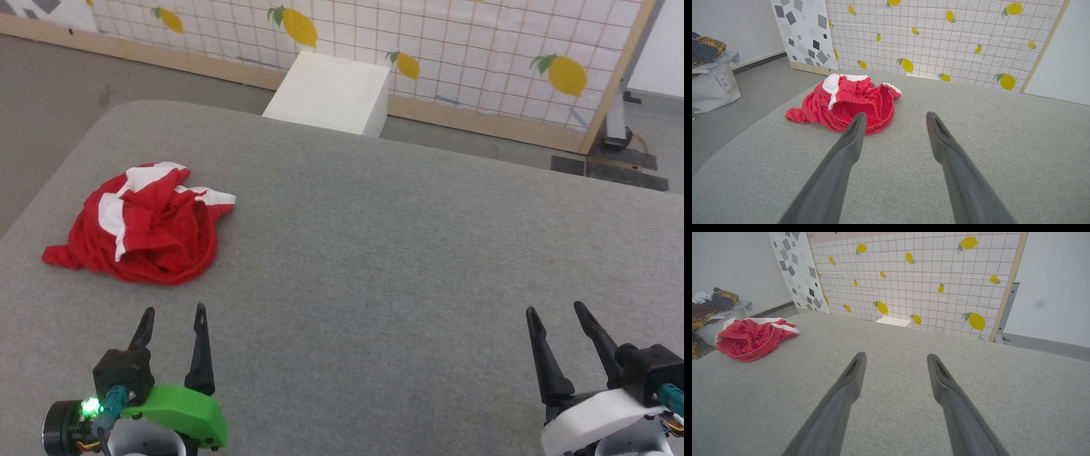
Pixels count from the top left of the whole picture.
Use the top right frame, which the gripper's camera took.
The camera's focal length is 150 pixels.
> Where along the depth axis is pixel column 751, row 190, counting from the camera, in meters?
About 0.191 meters.
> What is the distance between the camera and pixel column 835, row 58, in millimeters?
It's about 1081 millimeters away.
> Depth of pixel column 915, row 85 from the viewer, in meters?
Roughly 0.412 meters.
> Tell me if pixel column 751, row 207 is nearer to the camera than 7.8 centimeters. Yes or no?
No
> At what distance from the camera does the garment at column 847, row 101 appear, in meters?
0.233 meters or so.
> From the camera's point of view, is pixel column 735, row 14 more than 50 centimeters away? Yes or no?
Yes
